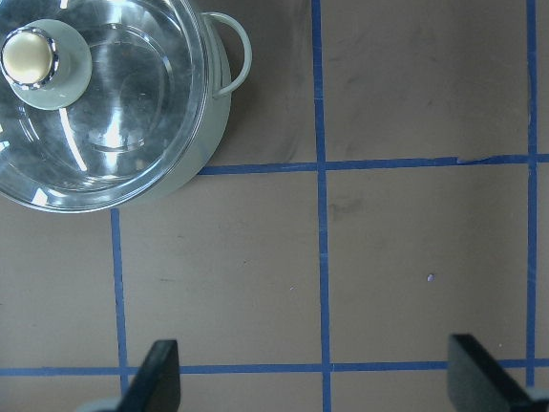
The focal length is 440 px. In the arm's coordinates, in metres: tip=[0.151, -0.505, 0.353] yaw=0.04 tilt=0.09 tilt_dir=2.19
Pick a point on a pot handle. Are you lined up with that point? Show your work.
Pot handle: at (224, 19)
Spot straight below the gripper: (303, 227)
Offset right in the image ≈ -0.065 m
Offset up in the image ≈ 0.195 m
Image right, in the arm's axes = (cos(yaw), sin(yaw)) = (cos(0.04), sin(0.04)) = (0.999, 0.040)
Image up, in the arm's axes = (-sin(yaw), cos(yaw)) = (-0.040, 0.999)
Move = offset right · image right + offset up · image up = -0.065 · (0.999, 0.040) + 0.195 · (-0.040, 0.999) = (-0.073, 0.192) m
Goal = tip + move = (0.151, -0.505) + (-0.073, 0.192) = (0.078, -0.313) m
Length of the move = √((-0.073)² + 0.192²) = 0.205 m
Lined up (within 0.02 m)? 0.205 ≥ 0.02, so no
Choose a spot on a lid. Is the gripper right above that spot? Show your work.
Lid: at (51, 135)
Spot straight below the gripper: (303, 227)
Offset right in the image ≈ -0.236 m
Offset up in the image ≈ 0.103 m
Image right, in the arm's axes = (cos(yaw), sin(yaw)) = (cos(0.04), sin(0.04)) = (0.999, 0.040)
Image up, in the arm's axes = (-sin(yaw), cos(yaw)) = (-0.040, 0.999)
Move = offset right · image right + offset up · image up = -0.236 · (0.999, 0.040) + 0.103 · (-0.040, 0.999) = (-0.240, 0.093) m
Goal = tip + move = (0.151, -0.505) + (-0.240, 0.093) = (-0.089, -0.412) m
Length of the move = √((-0.240)² + 0.093²) = 0.257 m
Lined up (within 0.02 m)? 0.257 ≥ 0.02, so no
